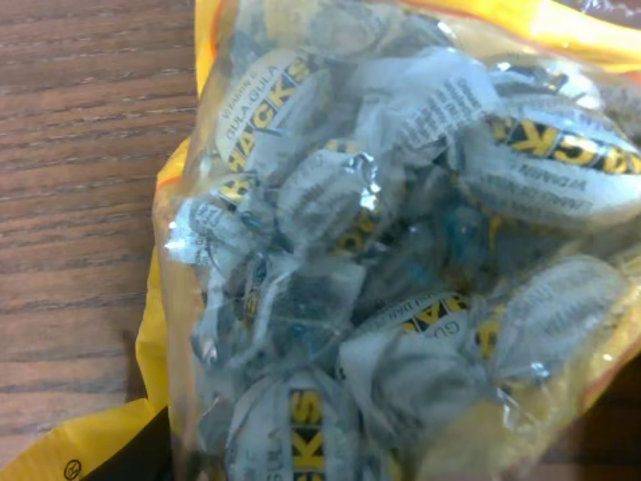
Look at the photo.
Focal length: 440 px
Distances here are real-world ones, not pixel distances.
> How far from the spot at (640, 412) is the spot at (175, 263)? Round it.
Looks like 12cm.
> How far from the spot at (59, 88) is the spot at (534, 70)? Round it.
Looks like 11cm.
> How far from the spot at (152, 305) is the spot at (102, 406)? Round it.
Looks like 3cm.
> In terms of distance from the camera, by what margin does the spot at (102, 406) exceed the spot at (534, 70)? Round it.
By about 3cm.
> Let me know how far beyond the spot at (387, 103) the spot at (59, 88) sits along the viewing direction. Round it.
About 3cm further away.
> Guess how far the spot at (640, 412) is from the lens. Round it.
Approximately 11cm.
